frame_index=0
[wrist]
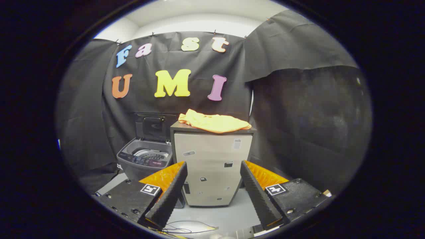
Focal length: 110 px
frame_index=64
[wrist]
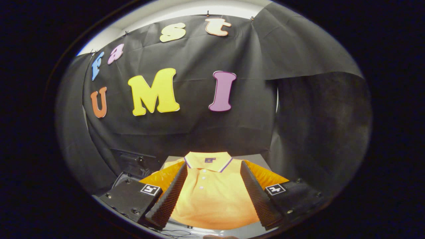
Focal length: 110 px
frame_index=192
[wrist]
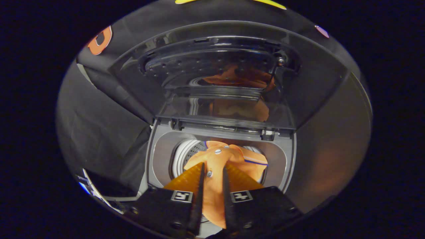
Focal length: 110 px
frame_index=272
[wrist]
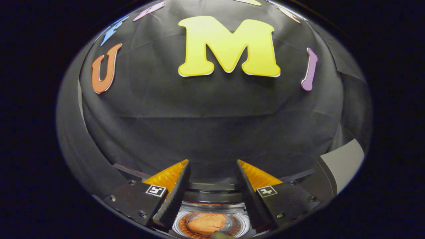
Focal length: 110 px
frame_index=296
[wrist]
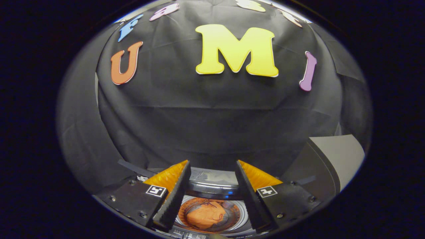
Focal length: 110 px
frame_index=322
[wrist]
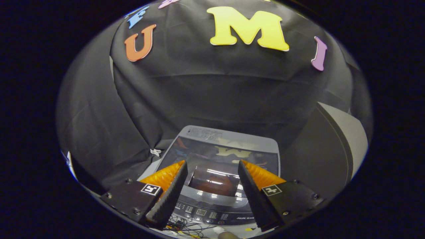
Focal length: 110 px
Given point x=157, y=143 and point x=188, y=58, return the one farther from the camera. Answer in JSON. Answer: {"estimate": "point x=157, y=143"}
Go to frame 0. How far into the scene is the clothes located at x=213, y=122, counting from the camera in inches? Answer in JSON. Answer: {"estimate_in": 19.7}
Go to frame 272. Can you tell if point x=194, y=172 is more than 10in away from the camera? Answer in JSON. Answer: {"estimate": true}
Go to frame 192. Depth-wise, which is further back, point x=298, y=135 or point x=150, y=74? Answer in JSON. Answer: {"estimate": "point x=298, y=135"}
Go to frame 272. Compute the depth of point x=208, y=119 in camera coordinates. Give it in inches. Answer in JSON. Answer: {"estimate_in": 16.8}
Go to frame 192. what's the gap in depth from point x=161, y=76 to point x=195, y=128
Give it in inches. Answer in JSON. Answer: {"estimate_in": 4.9}
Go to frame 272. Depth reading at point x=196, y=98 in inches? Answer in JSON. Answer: {"estimate_in": 14.9}
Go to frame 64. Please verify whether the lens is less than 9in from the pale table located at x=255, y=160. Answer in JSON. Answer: {"estimate": false}
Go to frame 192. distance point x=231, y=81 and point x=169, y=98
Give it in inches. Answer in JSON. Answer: {"estimate_in": 4.6}
